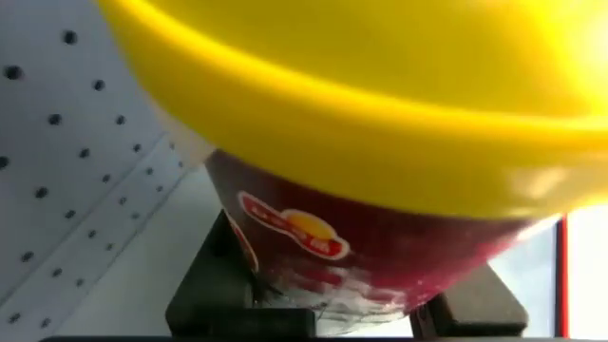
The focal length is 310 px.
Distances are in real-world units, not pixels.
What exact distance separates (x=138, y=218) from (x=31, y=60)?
123 mm

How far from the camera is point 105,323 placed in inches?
7.73

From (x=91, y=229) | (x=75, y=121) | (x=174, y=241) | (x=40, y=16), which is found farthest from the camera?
(x=174, y=241)

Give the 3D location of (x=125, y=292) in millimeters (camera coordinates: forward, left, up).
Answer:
(207, 117, -77)

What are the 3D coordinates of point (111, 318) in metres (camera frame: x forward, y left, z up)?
(0.198, 0.121, -0.091)

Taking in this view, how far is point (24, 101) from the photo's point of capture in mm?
129

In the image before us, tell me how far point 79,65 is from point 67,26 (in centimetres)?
1.7

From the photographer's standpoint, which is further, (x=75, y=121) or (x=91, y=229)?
(x=91, y=229)

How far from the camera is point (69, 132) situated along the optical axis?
15.4 centimetres

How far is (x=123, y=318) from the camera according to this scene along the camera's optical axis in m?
0.198

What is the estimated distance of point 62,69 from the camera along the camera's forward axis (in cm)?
13.9

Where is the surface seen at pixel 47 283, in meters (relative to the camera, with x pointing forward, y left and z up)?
(0.175, 0.144, -0.060)

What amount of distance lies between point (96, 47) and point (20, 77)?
0.036m

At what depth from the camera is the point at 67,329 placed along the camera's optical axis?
0.194m

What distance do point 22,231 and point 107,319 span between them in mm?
80

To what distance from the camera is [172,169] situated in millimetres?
241

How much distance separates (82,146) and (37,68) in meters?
0.045

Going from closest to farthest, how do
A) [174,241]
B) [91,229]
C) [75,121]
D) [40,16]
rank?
[40,16] → [75,121] → [91,229] → [174,241]

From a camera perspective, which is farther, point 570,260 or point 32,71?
point 570,260

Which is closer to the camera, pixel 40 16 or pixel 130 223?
pixel 40 16

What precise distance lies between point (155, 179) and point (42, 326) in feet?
0.350

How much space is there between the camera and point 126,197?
208 mm

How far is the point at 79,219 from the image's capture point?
0.179 meters
